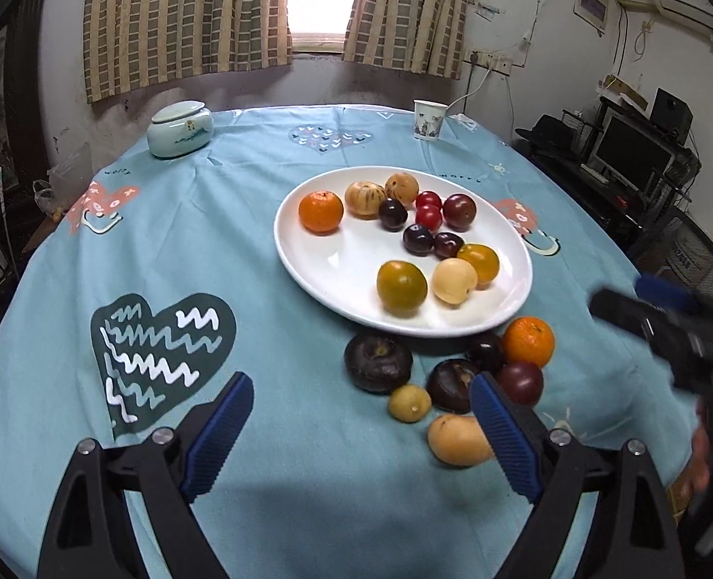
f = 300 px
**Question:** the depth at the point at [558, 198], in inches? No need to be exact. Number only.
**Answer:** 17

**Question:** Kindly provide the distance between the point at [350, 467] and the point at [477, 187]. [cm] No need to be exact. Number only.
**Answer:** 43

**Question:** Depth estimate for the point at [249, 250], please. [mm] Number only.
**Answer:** 285

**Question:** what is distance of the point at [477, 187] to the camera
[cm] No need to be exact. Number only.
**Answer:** 43

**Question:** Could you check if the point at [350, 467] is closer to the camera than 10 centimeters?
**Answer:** nope

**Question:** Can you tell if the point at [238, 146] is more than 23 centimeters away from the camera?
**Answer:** yep

